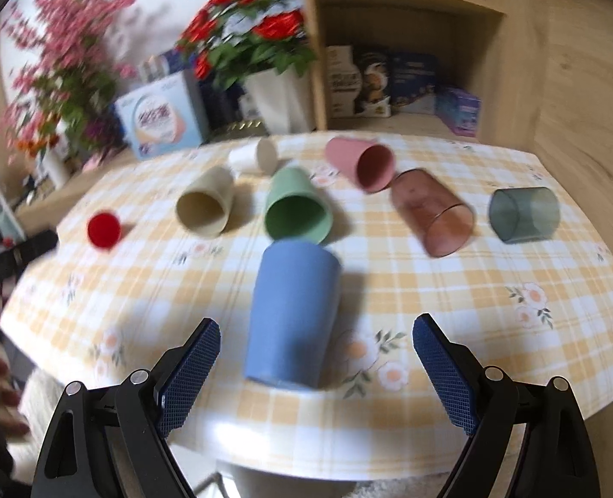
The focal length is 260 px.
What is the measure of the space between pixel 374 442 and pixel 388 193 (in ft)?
1.019

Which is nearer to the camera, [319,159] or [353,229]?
[353,229]

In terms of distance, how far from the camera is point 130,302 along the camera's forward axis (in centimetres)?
26.7

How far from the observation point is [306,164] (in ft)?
1.460

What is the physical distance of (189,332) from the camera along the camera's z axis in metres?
0.233

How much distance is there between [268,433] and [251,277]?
0.158 m

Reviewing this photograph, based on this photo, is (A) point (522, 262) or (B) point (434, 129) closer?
(A) point (522, 262)

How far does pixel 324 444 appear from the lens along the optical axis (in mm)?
153

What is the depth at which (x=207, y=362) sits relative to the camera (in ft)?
0.315

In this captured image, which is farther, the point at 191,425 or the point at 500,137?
the point at 500,137

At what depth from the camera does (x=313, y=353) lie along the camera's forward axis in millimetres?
170

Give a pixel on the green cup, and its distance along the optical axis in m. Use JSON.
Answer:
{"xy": [296, 212], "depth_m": 0.328}

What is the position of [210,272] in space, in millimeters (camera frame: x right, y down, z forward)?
(-109, 27, 287)

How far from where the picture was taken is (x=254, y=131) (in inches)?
27.07

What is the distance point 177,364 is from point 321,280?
4.89 inches

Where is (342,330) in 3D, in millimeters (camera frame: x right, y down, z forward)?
(31, 70, 221)

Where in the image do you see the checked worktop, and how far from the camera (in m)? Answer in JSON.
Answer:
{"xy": [469, 293], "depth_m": 0.226}

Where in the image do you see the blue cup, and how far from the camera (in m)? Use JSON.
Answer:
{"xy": [292, 319], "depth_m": 0.171}

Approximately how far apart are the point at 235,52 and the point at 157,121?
402mm

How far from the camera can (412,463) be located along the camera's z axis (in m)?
0.131
